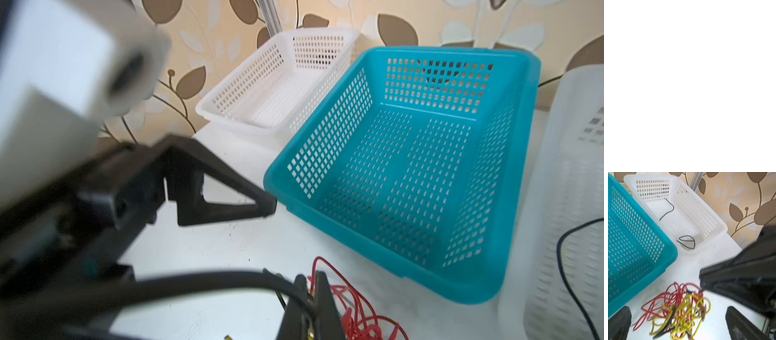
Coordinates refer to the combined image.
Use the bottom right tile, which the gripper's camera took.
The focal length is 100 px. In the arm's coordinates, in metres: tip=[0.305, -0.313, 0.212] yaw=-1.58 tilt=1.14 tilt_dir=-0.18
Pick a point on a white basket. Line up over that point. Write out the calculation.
White basket: pixel (714, 227)
Going straight down, the gripper lands at: (650, 326)
Gap right in the image ≈ 0.204 m
Gap up in the image ≈ 0.321 m
Image right, in the arm's axes = (cos(yaw), sin(yaw)) = (cos(-1.58), sin(-1.58)) = (-0.009, -1.000)
Image up, in the arm's axes = (-sin(yaw), cos(yaw)) = (1.000, -0.009)
Move = gap right × image right + gap up × image up = 0.204 × (-0.009, -1.000) + 0.321 × (1.000, -0.009) = (0.319, -0.207) m
Goal = tip + move = (0.305, -0.313) + (0.319, -0.207) = (0.624, -0.520) m
Distance to move = √(0.319² + (-0.207)²) = 0.380 m
Lined up before moving (within 0.02 m)? 0.380 ≥ 0.02, so no
